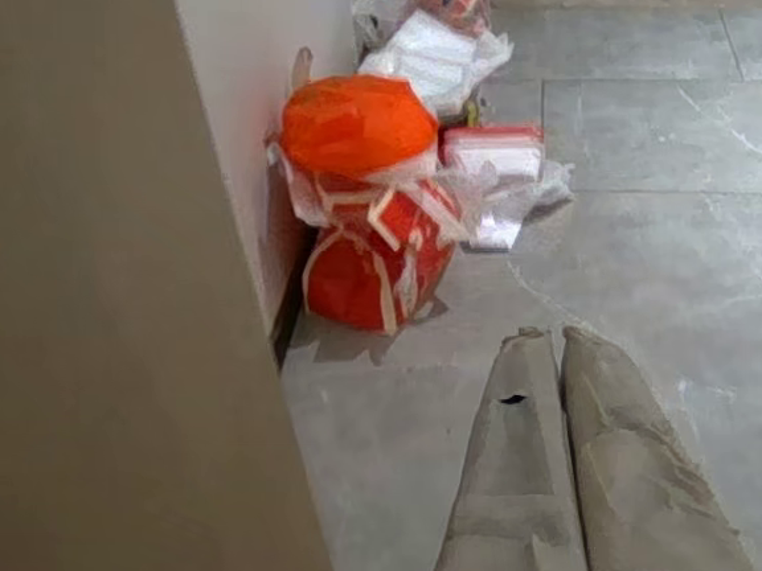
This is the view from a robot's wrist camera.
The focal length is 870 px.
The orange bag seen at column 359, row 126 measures 199 millimetres across.
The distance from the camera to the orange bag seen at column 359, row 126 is 1058 millimetres.
